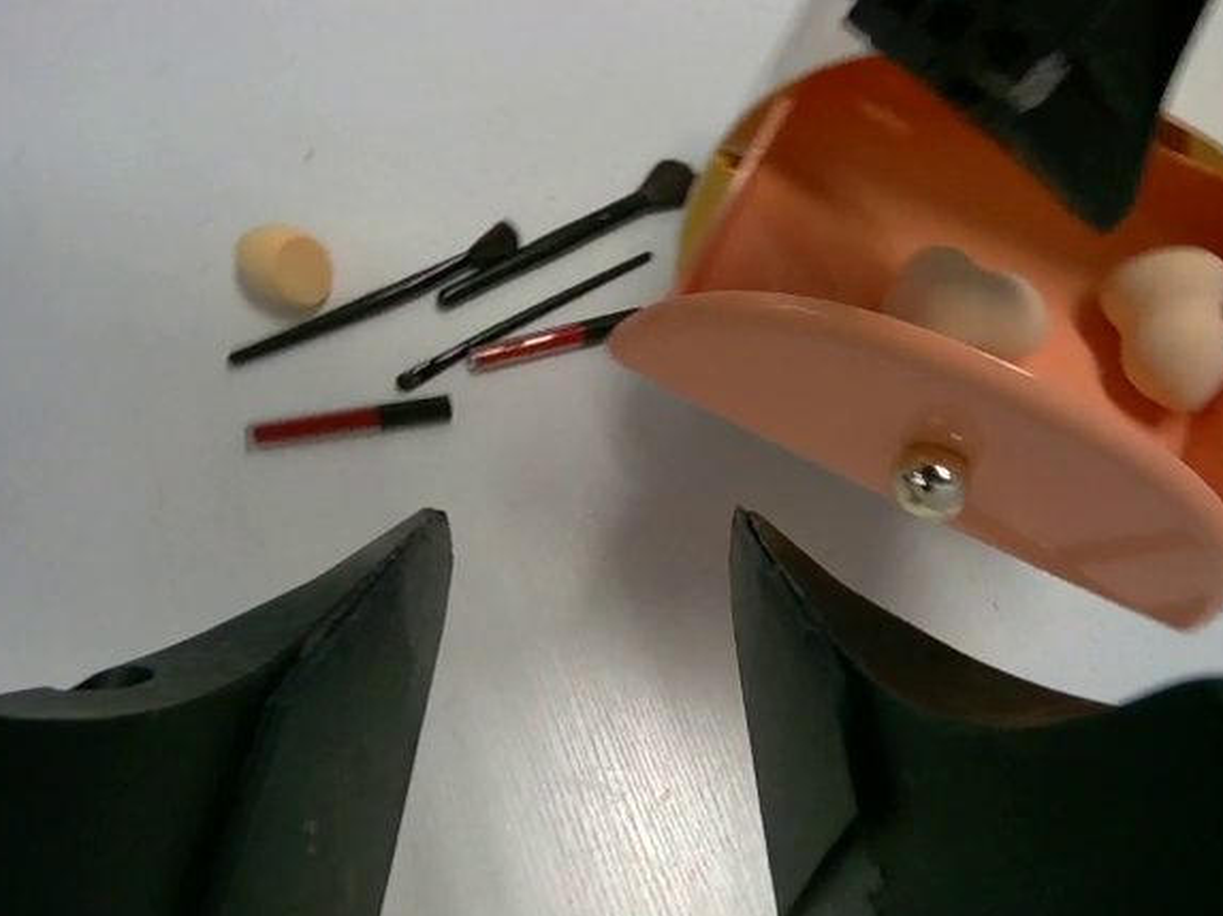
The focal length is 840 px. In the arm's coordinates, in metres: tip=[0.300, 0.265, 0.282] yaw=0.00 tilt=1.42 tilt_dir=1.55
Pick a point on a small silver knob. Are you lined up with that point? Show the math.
Small silver knob: at (929, 472)
Where the gripper would land if lowered straight down: (510, 764)
Offset right in the image ≈ 0.107 m
Offset up in the image ≈ 0.054 m
Image right, in the arm's axes = (cos(yaw), sin(yaw)) = (cos(0.00), sin(0.00)) = (1.000, 0.000)
Image up, in the arm's axes = (-sin(yaw), cos(yaw)) = (0.000, 1.000)
Move = offset right · image right + offset up · image up = 0.107 · (1.000, 0.000) + 0.054 · (0.000, 1.000) = (0.107, 0.054) m
Goal = tip + move = (0.300, 0.265) + (0.107, 0.054) = (0.407, 0.319) m
Distance to move = √(0.107² + 0.054²) = 0.120 m
Lined up (within 0.02 m)? 0.120 ≥ 0.02, so no
